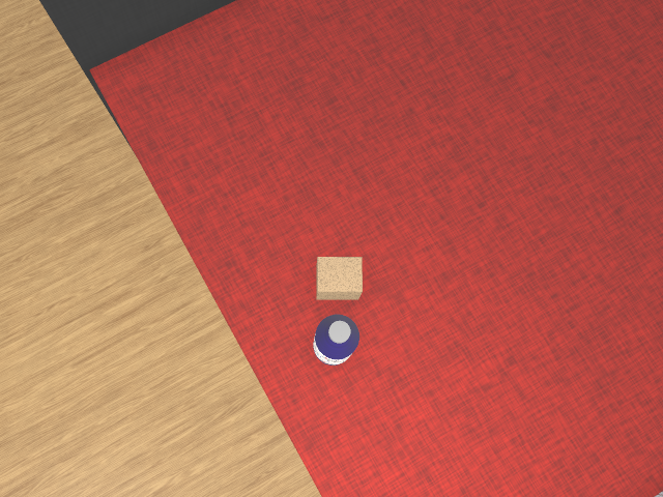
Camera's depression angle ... 76 degrees
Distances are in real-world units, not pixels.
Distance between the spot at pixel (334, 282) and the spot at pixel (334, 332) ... 15 centimetres
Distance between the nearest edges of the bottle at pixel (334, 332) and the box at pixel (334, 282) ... 4 centimetres
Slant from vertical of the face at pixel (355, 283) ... 90 degrees
